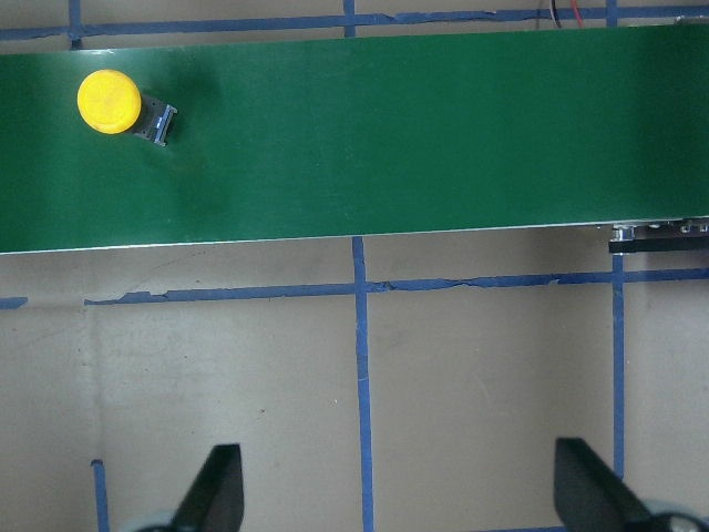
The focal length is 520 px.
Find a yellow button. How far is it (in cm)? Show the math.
Pixel: (106, 96)
Opposite edges: (78, 101), (141, 101)
Size in the image = 141 - 78 = 63 px
Actual size ≈ 4.1 cm
Distance = focal length × actual size / size in the image = 520 × 4.1 / 63 = 33.8 cm
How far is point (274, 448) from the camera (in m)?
0.483
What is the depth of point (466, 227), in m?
0.397
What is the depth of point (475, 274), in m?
0.475
